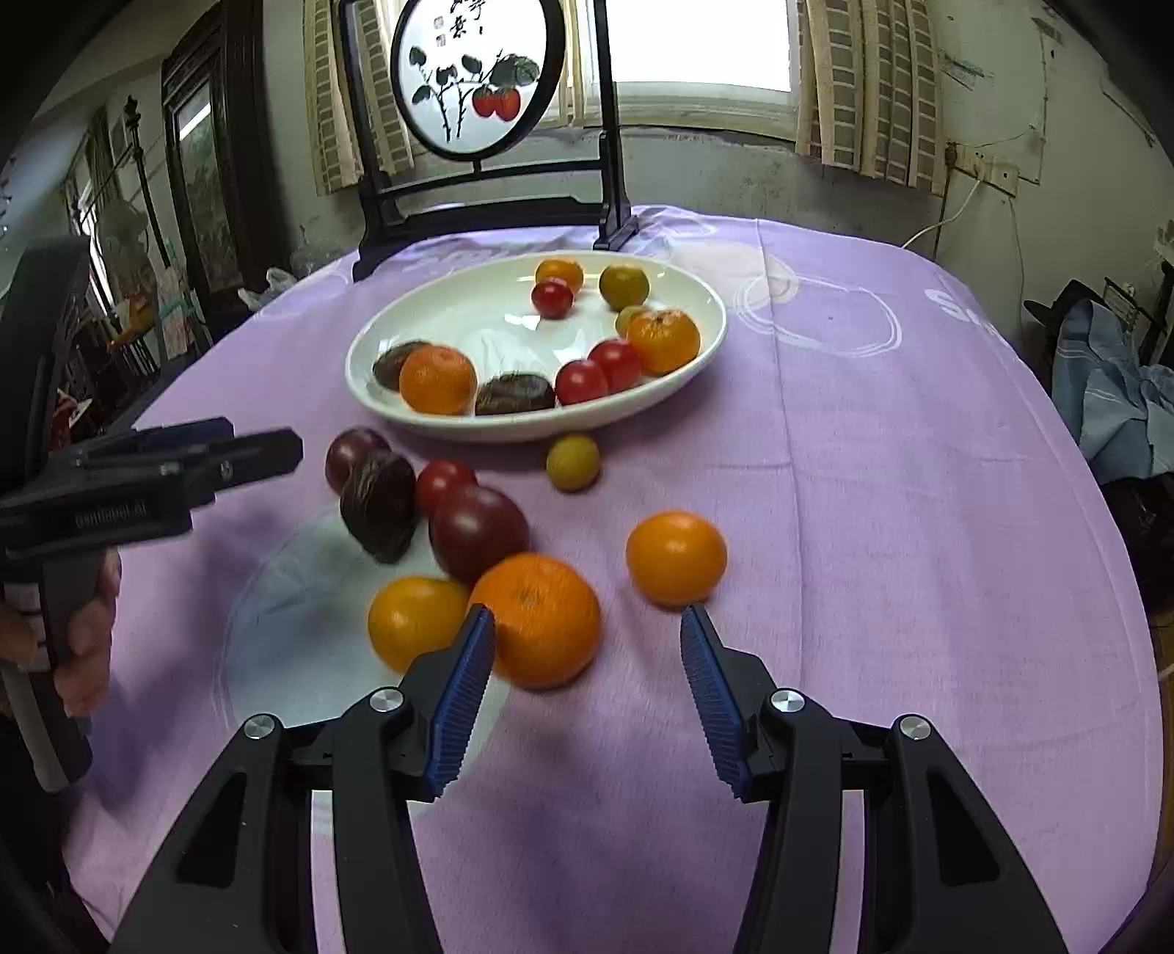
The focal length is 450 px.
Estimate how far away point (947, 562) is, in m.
0.159
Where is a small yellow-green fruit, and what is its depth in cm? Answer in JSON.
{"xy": [572, 461], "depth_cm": 20.3}
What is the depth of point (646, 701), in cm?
14.4
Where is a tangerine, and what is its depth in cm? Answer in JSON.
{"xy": [539, 620], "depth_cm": 13.4}
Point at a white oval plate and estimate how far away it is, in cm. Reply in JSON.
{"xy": [367, 367], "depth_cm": 26.7}
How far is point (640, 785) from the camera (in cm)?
12.3
